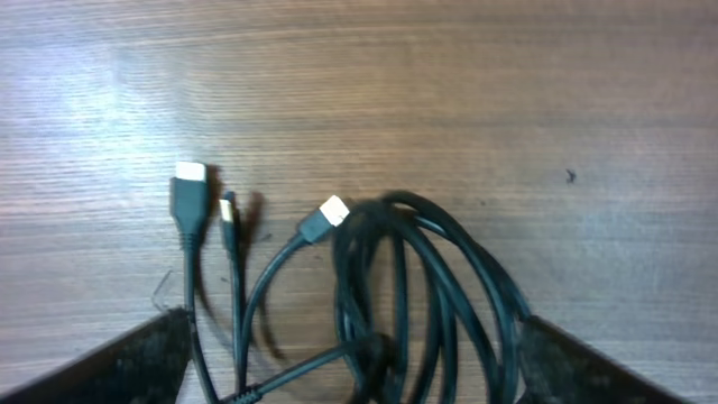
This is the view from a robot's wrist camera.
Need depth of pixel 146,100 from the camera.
around 0.213 meters
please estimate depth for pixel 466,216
around 0.221 meters
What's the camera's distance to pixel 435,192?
around 0.220 meters
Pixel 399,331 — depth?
around 0.224 meters
